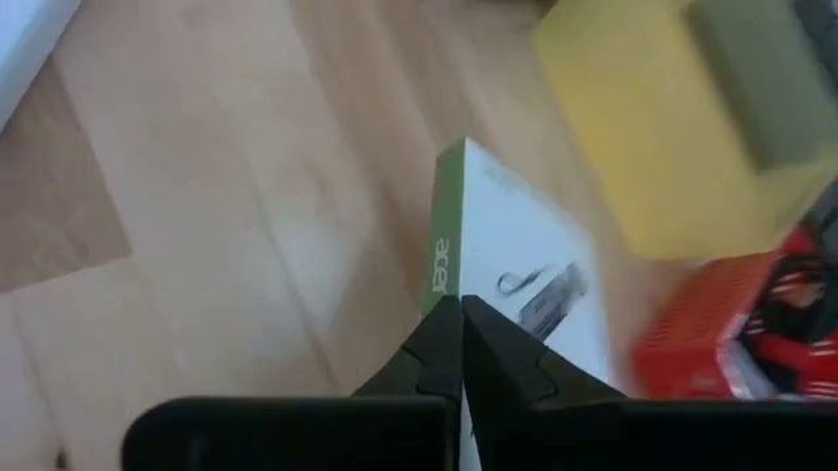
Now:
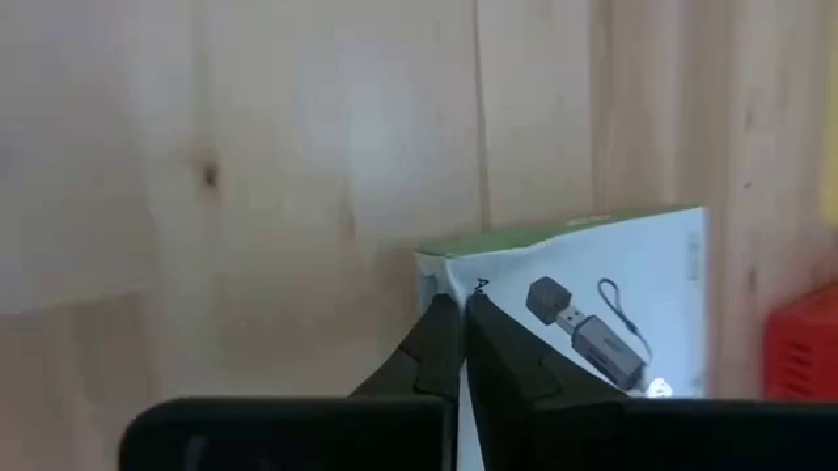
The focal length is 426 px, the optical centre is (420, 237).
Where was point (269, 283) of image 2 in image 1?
out of view
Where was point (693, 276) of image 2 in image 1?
hidden
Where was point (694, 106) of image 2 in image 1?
hidden
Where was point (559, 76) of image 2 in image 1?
[361, 251]
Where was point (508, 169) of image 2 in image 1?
[342, 339]
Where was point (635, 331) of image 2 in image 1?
hidden
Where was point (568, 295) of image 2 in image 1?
hidden
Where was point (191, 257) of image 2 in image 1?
out of view
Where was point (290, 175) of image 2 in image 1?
hidden
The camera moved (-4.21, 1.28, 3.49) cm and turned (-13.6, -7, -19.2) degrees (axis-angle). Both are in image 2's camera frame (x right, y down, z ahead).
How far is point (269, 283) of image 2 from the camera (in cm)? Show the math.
Match in image 1: out of view, so can't triangulate
Depth by eye ≈ 10.6 cm
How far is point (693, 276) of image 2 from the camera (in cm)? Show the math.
Match in image 1: hidden, so can't triangulate
Depth by eye ≈ 15.9 cm
